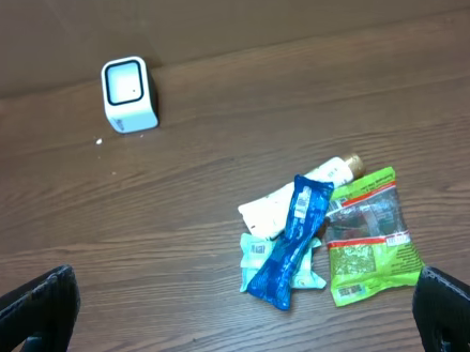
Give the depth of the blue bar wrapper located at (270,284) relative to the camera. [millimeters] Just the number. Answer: 465
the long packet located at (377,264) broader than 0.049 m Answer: Yep
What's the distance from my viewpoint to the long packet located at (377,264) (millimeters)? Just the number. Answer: 484
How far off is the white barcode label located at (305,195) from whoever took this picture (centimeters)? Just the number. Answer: 51.1
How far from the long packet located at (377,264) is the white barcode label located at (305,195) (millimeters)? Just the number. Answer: 137
